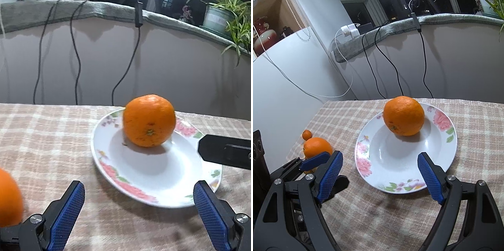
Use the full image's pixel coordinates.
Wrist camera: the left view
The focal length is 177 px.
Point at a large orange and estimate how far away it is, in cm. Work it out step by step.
Position in the image: (149, 120)
Edges: (122, 124), (175, 117)
Apparent span = sqrt((175 - 122)^2 + (124 - 117)^2) = 53 px
Real span ≈ 7.1 cm
Distance from the camera = focal length * real span / apparent span = 177 * 7.1 / 53 = 23.7 cm
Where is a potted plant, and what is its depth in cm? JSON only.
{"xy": [229, 14], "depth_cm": 43.3}
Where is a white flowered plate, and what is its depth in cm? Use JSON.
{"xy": [151, 166], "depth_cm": 23.4}
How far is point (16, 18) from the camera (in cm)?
27.9
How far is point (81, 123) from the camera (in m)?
0.275
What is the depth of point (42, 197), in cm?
16.4
